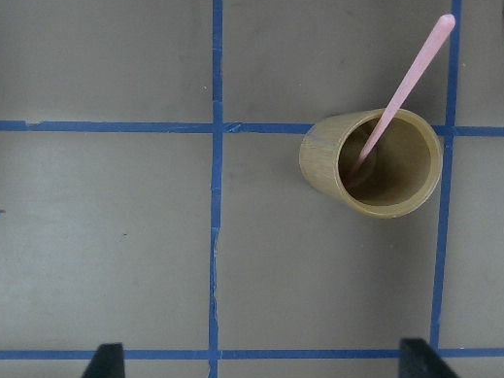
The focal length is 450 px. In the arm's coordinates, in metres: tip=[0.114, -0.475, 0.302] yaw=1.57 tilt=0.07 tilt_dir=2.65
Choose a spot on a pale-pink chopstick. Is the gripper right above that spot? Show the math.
Pale-pink chopstick: pixel (403, 90)
Going straight down, the gripper lands at: (228, 229)
Gap right in the image: about 0.113 m
Gap up in the image: about 0.112 m
Image right, in the arm's axes = (cos(yaw), sin(yaw)) = (cos(1.57), sin(1.57)) = (0.001, 1.000)
Image up, in the arm's axes = (-sin(yaw), cos(yaw)) = (-1.000, 0.001)
Move = gap right * image right + gap up * image up = 0.113 * (0.001, 1.000) + 0.112 * (-1.000, 0.001) = (-0.112, 0.113) m
Target = tip + move = (0.114, -0.475) + (-0.112, 0.113) = (0.002, -0.362) m
Distance to move = sqrt((-0.112)^2 + 0.113^2) = 0.159 m
Lined up (within 0.02 m)? 0.159 >= 0.02, so no
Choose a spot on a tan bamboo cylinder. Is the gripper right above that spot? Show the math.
Tan bamboo cylinder: pixel (374, 162)
Going straight down, the gripper lands at: (228, 229)
Gap right in the image: about 0.146 m
Gap up in the image: about 0.065 m
Image right, in the arm's axes = (cos(yaw), sin(yaw)) = (cos(1.57), sin(1.57)) = (0.001, 1.000)
Image up, in the arm's axes = (-sin(yaw), cos(yaw)) = (-1.000, 0.001)
Move = gap right * image right + gap up * image up = 0.146 * (0.001, 1.000) + 0.065 * (-1.000, 0.001) = (-0.065, 0.146) m
Target = tip + move = (0.114, -0.475) + (-0.065, 0.146) = (0.049, -0.329) m
Distance to move = sqrt((-0.065)^2 + 0.146^2) = 0.160 m
Lined up (within 0.02 m)? 0.160 >= 0.02, so no
